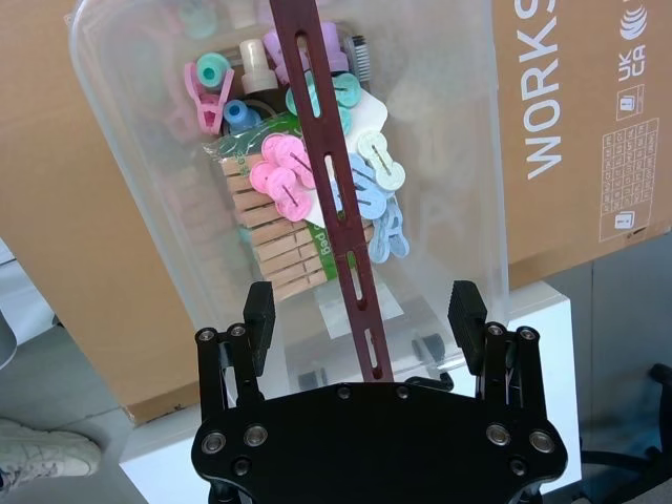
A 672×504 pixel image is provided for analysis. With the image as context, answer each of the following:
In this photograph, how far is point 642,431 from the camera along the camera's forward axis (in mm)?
1366

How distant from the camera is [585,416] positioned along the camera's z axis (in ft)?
4.278

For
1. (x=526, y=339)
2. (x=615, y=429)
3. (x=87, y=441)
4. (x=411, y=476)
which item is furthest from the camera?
(x=615, y=429)

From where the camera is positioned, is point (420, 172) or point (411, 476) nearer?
point (411, 476)

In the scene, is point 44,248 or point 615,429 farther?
point 615,429

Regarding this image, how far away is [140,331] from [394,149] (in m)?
0.296

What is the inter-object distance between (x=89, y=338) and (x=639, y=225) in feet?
1.974

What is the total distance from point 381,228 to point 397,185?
4.6 centimetres

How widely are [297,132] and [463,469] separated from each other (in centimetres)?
27.9

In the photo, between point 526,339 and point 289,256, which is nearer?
point 526,339

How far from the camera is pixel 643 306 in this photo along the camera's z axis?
116.6 centimetres

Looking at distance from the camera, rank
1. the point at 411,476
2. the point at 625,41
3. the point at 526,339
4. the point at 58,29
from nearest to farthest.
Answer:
the point at 411,476 → the point at 526,339 → the point at 58,29 → the point at 625,41

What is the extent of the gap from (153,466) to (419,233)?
0.361m

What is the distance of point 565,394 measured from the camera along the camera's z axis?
0.485 meters

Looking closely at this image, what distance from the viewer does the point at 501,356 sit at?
5.69 inches

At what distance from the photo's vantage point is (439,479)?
0.099 metres

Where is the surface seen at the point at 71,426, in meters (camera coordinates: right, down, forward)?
(-0.635, 0.423, 0.988)

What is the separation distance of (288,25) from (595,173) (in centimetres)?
39.0

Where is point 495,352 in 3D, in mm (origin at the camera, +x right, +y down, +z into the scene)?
(57, 35, 146)

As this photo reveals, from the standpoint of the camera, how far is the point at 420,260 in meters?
0.410

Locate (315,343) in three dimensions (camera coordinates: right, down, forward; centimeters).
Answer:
(-1.5, 7.3, 32.8)

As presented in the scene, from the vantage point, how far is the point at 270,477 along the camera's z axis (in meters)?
0.100

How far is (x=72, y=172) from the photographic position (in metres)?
0.330
